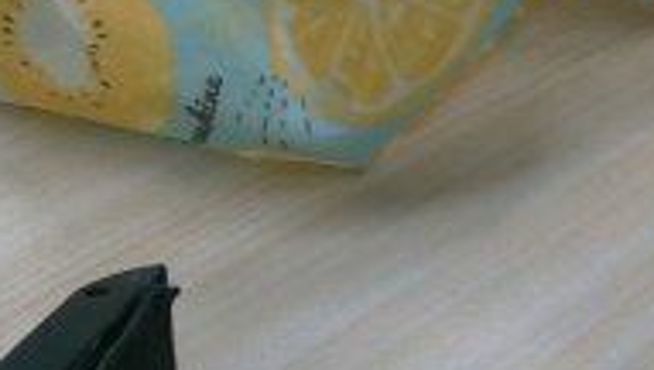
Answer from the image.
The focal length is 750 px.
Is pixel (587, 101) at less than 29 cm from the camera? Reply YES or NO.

YES.

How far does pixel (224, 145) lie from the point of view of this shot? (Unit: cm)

Around 15.6 cm.

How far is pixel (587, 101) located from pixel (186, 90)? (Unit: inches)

Around 3.5 in.

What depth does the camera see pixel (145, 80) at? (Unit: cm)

Around 15.3 cm.

